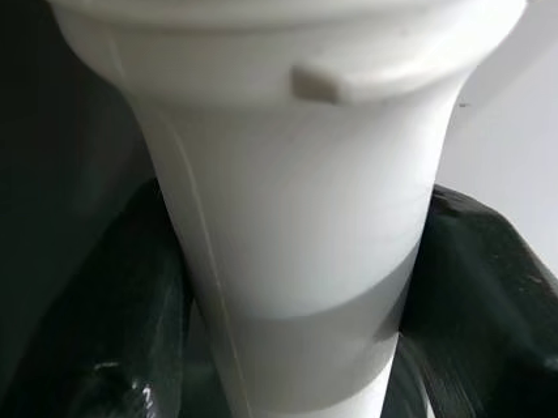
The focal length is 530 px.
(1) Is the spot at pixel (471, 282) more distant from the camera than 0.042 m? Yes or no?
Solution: Yes.
